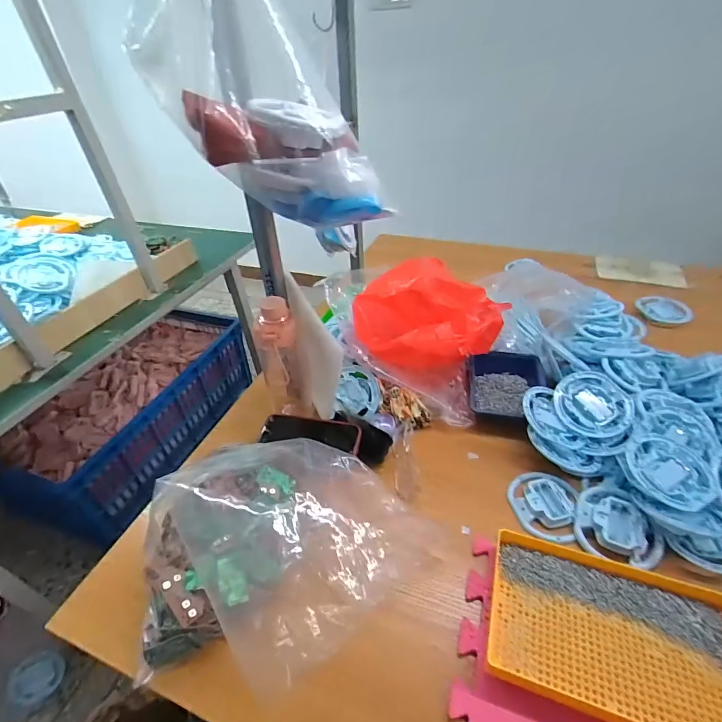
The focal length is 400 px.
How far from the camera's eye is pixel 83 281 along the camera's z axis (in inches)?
37.58

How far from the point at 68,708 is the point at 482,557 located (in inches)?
47.41

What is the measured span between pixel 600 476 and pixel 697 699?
0.264 metres

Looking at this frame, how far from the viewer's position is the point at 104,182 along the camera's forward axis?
0.902m

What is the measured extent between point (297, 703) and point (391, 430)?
0.365 meters

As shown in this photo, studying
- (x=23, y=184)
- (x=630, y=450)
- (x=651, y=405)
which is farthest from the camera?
(x=23, y=184)

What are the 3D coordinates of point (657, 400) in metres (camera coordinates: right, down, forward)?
(0.463, 0.061, 0.618)

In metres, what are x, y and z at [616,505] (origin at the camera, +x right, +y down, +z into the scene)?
(0.342, 0.194, 0.530)

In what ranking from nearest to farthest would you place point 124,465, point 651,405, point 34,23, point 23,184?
point 651,405
point 34,23
point 124,465
point 23,184

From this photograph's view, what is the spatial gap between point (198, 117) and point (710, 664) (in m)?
0.742

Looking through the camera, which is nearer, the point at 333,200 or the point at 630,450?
the point at 333,200

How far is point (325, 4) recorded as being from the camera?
60.3 centimetres

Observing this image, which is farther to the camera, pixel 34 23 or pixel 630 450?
pixel 34 23

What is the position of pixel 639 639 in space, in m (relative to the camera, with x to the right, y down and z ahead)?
(0.295, 0.294, 0.419)

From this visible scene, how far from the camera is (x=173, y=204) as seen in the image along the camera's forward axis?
2465mm

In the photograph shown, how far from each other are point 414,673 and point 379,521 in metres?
0.158

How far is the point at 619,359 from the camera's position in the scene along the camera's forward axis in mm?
691

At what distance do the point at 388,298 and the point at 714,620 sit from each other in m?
0.551

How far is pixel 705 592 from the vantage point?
1.410ft

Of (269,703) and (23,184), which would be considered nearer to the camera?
(269,703)

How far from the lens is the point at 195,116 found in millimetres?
379

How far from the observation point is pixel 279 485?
1.837ft

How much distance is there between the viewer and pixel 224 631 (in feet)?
1.379
